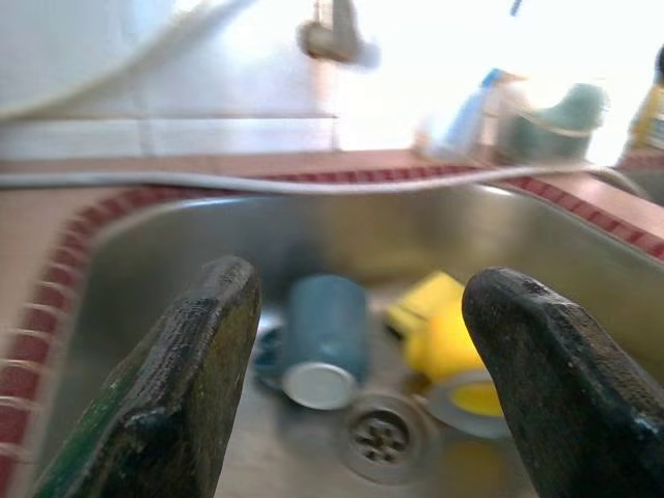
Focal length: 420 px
Query: Work out how far the mug located at [327, 331] is from the camera's viewpoint. [inches]
Result: 13
Query: Need depth of the spot at [223, 39] from the camera. [inches]
Result: 14
Query: If I'm looking through this camera, how far away is the spot at [220, 265], in inches?
Result: 4
Query: Which one is closer up, the spot at [17, 348] or the spot at [616, 29]?
Result: spot at [17, 348]
Query: Give me the direct distance from the mug located at [327, 331] to the spot at [17, 348]. [inches]
Result: 8
Query: Compare the depth of the spot at [531, 215] and the spot at [215, 285]; which is closer to the camera?
Result: spot at [215, 285]
Query: Find the distance between the spot at [351, 46] and the camera. [inches]
Result: 14
